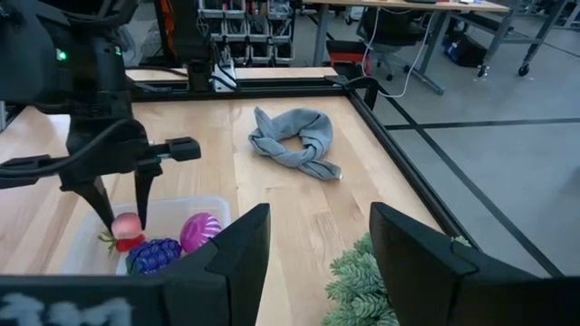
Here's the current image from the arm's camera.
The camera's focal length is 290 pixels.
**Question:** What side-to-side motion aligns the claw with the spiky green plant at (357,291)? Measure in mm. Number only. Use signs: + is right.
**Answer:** +44

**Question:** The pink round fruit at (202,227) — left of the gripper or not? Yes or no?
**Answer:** Yes.

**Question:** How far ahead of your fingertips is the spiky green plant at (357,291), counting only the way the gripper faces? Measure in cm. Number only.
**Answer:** 9.6

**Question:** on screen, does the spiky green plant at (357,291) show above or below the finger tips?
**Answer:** Below.

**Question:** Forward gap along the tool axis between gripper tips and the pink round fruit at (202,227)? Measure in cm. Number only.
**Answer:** 21.1

